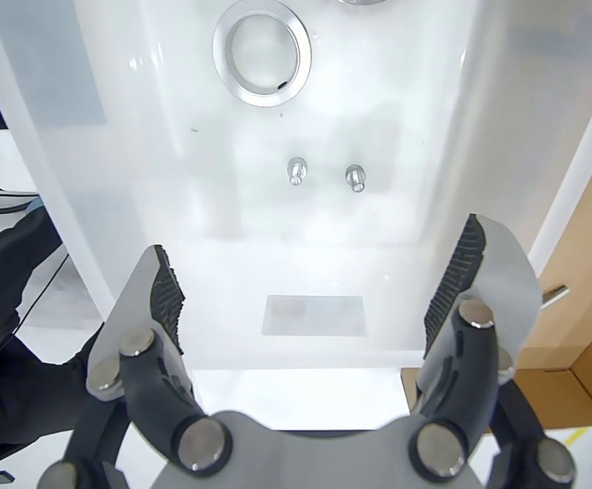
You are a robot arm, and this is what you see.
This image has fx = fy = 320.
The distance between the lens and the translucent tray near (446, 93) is 17.0 cm.
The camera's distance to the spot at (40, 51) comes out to 10.2 cm.
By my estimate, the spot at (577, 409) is 29.7 cm from the camera.
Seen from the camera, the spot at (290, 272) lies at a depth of 26.2 cm.
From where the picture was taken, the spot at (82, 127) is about 12.4 cm away.
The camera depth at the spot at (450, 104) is 17.3 cm.
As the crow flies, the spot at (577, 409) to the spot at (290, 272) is 33.9 cm.
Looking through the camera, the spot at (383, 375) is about 34.5 cm away.
